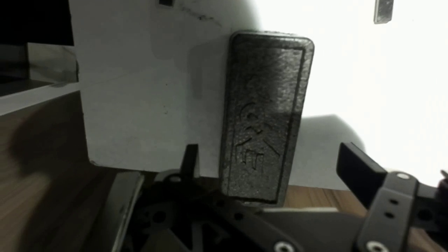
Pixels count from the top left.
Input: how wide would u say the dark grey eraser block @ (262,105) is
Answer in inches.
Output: Probably around 2.2 in.
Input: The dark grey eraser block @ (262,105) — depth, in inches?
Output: Maybe 7.1 in.
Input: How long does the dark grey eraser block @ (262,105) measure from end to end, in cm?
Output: I'd guess 12.7 cm.
